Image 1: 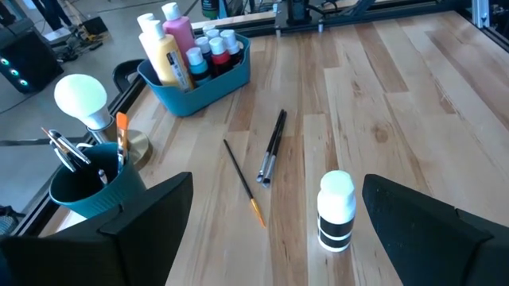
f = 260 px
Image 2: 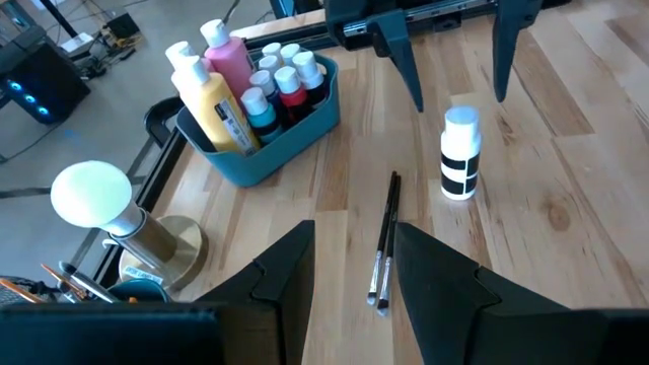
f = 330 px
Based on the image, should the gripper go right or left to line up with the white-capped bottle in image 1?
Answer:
Right.
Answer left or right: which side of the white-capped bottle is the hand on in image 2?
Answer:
Left.
